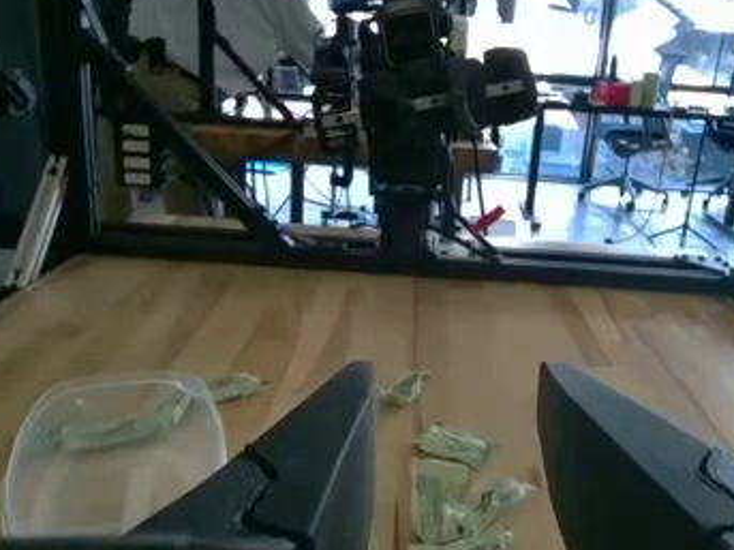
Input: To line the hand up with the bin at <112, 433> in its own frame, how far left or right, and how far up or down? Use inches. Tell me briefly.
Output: You'd move 7.5 inches to the left and 7.1 inches down.
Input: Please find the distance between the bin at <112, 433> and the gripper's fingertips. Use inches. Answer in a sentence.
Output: Right now, the bin at <112, 433> is 14.7 inches from the gripper tips.
